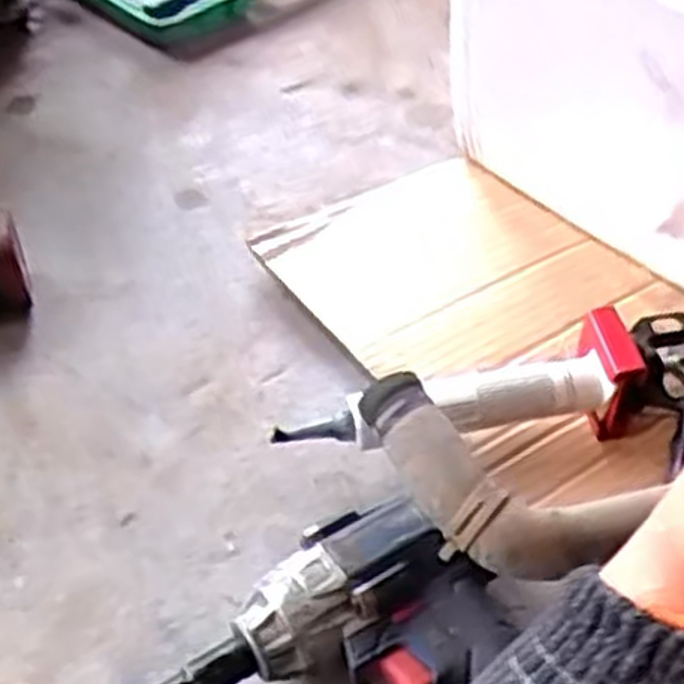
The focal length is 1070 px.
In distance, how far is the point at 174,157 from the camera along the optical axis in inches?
31.75

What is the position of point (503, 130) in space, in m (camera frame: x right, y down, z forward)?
(0.113, -0.143, 0.749)

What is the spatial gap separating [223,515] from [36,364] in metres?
0.162

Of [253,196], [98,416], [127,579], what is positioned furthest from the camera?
[253,196]

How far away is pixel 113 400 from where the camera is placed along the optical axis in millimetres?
650

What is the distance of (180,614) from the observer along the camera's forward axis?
0.552 meters

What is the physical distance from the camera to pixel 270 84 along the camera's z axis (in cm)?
86.3

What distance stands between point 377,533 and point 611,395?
0.554 feet

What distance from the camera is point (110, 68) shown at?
87.0cm

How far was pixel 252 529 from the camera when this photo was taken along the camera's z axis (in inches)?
23.02

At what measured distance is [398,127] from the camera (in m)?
0.819

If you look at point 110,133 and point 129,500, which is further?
point 110,133

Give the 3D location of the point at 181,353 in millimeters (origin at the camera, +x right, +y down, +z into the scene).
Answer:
(-93, 9, 669)

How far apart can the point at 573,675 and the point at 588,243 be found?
0.508m

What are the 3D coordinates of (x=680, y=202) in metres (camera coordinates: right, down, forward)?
(0.212, -0.087, 0.660)

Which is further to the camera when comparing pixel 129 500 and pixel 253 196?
pixel 253 196

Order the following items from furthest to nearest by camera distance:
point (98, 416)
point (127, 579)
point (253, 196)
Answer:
point (253, 196) → point (98, 416) → point (127, 579)

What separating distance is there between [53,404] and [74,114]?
258mm

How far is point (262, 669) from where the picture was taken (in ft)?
1.601

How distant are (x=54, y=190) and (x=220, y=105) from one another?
5.56 inches

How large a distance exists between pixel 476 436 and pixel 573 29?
0.884 feet

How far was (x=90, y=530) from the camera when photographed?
1.932ft

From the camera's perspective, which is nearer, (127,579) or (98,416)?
(127,579)
